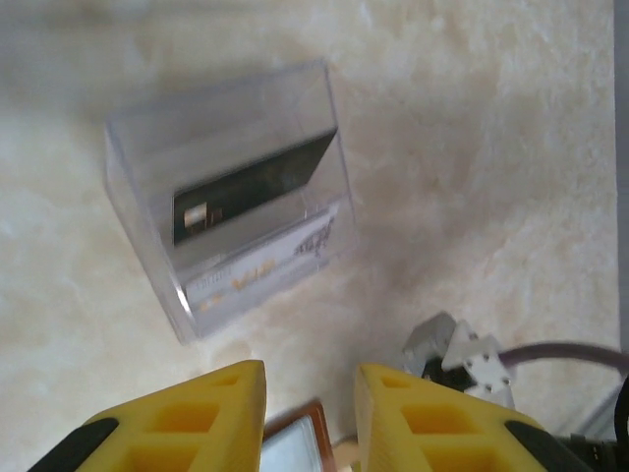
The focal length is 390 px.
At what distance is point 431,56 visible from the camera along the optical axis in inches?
12.26

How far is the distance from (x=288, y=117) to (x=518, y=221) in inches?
11.15

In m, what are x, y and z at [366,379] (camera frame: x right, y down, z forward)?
(0.012, 0.029, 0.080)

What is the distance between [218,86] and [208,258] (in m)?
0.10

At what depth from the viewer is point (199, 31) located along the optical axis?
21.0 centimetres

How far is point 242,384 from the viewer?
0.08 m

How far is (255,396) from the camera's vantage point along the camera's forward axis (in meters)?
0.08

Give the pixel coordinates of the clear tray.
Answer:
(216, 108)

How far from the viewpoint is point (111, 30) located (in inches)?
7.34

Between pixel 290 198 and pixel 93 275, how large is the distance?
0.391 ft

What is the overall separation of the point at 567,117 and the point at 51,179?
1.675ft

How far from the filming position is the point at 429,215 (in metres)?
0.32

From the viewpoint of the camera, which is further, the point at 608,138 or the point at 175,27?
the point at 608,138

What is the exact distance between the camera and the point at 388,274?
0.982ft

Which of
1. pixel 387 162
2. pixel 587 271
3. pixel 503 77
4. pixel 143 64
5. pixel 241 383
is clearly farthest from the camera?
pixel 587 271

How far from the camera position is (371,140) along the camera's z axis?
0.925ft

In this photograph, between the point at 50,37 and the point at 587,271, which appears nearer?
the point at 50,37

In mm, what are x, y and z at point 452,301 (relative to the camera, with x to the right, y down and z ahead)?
(129, 56, 345)
